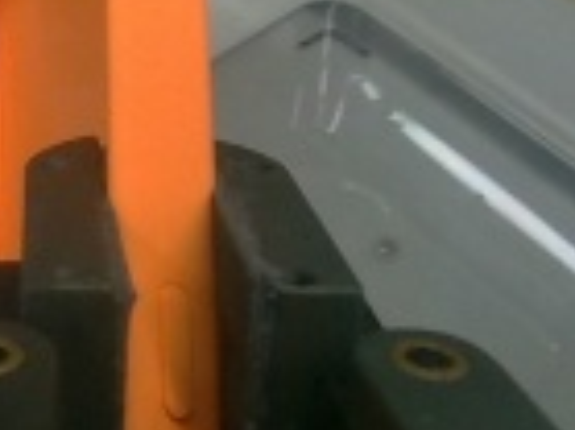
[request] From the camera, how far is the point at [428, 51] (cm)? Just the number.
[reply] 40
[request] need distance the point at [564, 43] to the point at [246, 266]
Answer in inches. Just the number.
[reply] 14
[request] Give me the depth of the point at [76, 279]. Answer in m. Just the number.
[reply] 0.07
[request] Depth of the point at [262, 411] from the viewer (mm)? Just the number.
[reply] 77
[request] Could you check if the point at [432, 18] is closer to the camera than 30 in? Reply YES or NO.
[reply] YES
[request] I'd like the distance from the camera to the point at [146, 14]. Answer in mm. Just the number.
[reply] 91
